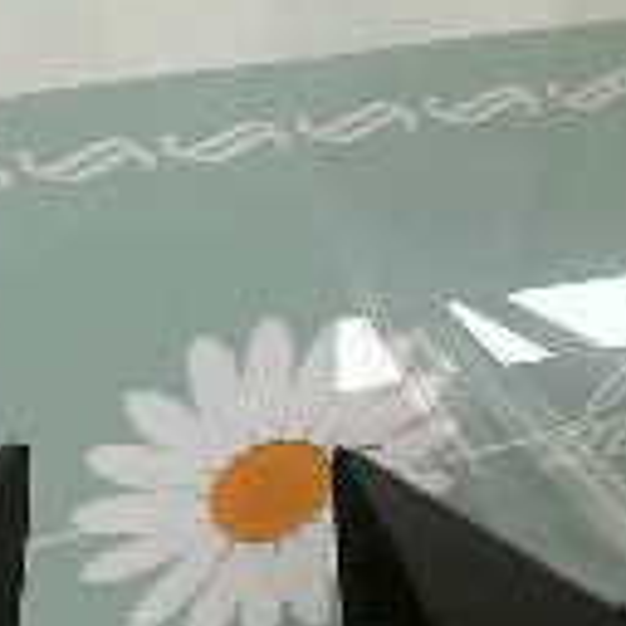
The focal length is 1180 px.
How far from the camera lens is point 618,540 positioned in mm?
415

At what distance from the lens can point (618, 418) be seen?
38.5cm

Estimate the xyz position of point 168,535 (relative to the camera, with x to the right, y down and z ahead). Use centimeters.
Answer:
(-4.2, 6.5, 34.2)

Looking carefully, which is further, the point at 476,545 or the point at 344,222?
the point at 344,222

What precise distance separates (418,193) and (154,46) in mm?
85

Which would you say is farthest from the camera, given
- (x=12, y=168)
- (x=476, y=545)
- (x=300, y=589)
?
(x=300, y=589)

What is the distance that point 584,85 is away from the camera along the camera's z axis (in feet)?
1.045

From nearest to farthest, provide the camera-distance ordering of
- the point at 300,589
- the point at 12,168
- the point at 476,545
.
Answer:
the point at 476,545
the point at 12,168
the point at 300,589

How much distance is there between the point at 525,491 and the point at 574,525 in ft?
0.094

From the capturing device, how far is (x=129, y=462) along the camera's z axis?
32.4cm

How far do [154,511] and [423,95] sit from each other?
13.8cm

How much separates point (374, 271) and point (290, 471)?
67 mm

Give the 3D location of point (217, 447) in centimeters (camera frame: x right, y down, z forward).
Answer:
(-2.7, 3.8, 33.3)

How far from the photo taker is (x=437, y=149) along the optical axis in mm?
311

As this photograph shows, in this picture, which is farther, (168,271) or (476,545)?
(168,271)

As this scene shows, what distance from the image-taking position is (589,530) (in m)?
0.407

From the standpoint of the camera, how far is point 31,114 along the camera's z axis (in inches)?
10.48

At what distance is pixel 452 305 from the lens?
339 millimetres

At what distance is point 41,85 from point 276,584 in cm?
17.9

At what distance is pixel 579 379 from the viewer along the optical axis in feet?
1.216

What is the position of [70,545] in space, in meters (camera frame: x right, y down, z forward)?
(-0.069, 0.066, 0.331)

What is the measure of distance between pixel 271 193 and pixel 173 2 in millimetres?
56
